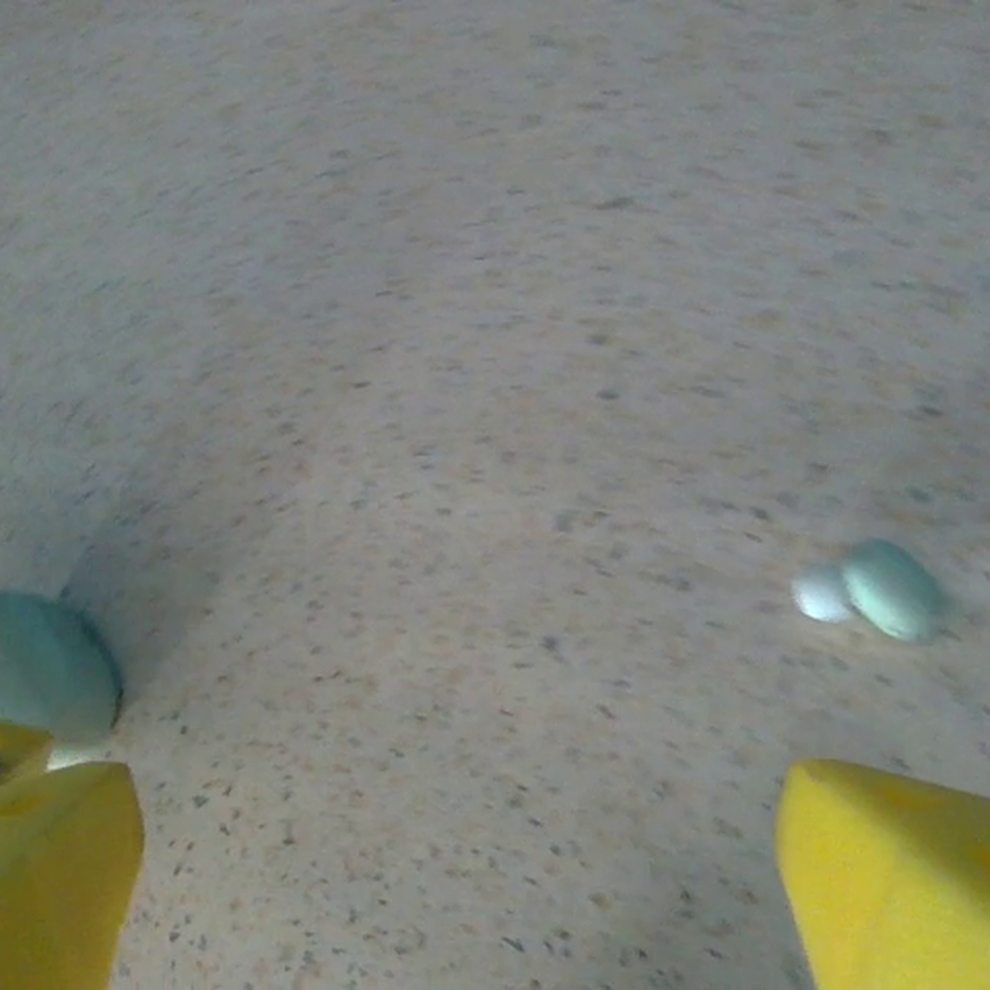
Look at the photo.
[request] From the camera's view, is the pale blue bud at (x=894, y=588) to the right of my hand? True or false?
[reply] true
[request] From the camera's perspective, does the hand sit right or left of the whitish bud at (x=821, y=597)?
[reply] left
